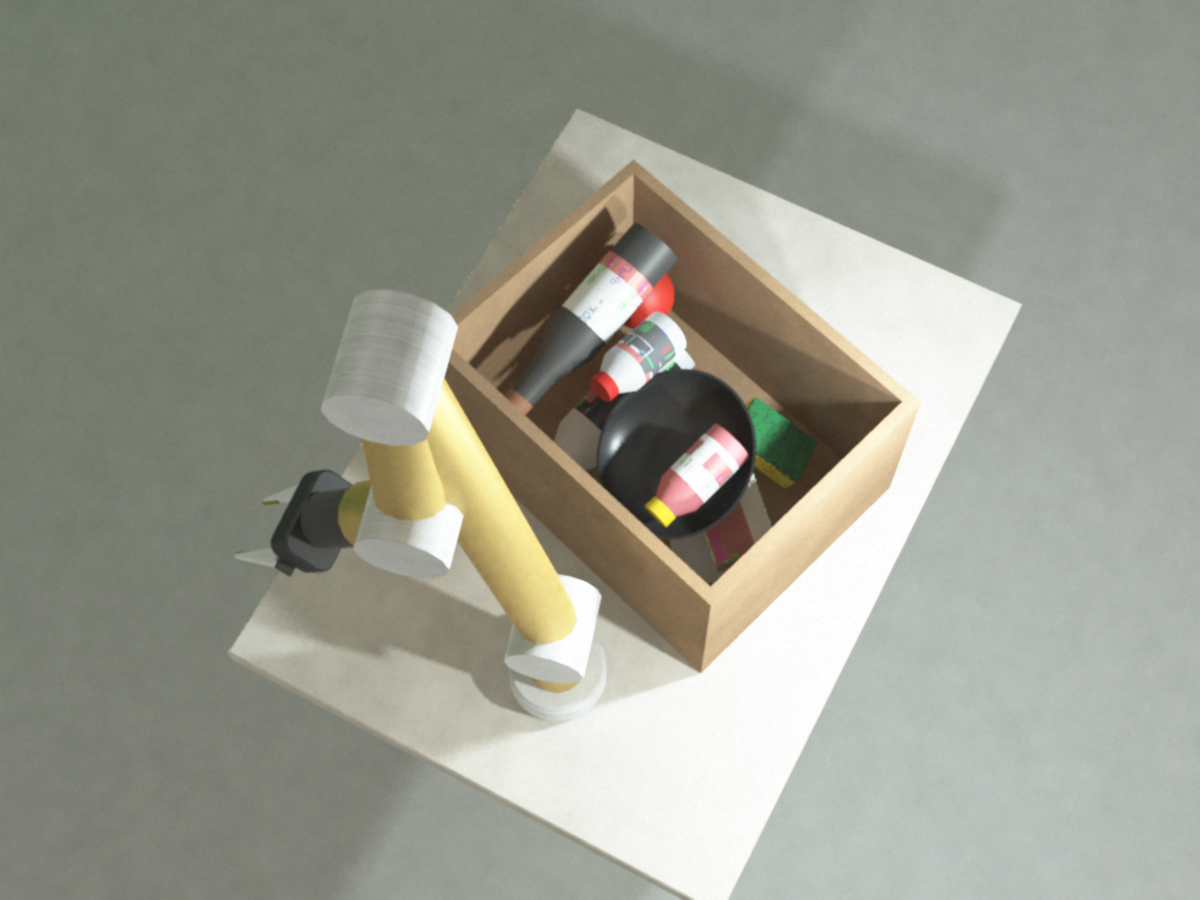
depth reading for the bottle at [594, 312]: 1.82 metres
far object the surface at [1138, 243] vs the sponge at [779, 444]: The surface at [1138, 243]
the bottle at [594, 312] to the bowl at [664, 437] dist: 0.15 metres
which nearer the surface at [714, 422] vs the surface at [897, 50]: The surface at [714, 422]
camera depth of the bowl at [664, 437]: 1.87 metres
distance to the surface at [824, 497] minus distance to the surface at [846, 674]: -1.03 metres
